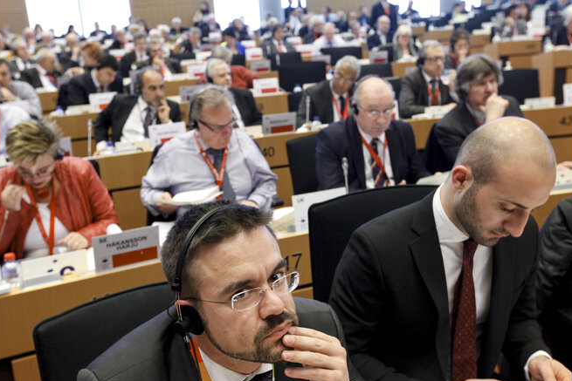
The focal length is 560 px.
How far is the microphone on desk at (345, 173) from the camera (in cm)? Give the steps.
Edges: (344, 157), (345, 192)
Real span ≈ 19.4 cm
Apparent span = sqrt((345 - 344)^2 + (192 - 157)^2) = 35 px
Depth = focal length * real span / apparent span = 560 * 19.4 / 35 = 310.4 cm
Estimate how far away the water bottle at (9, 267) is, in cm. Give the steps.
Edges: (8, 252), (11, 282)
Real span ≈ 11.9 cm
Apparent span = sqrt((11 - 8)^2 + (282 - 252)^2) = 30 px
Depth = focal length * real span / apparent span = 560 * 11.9 / 30 = 222.1 cm
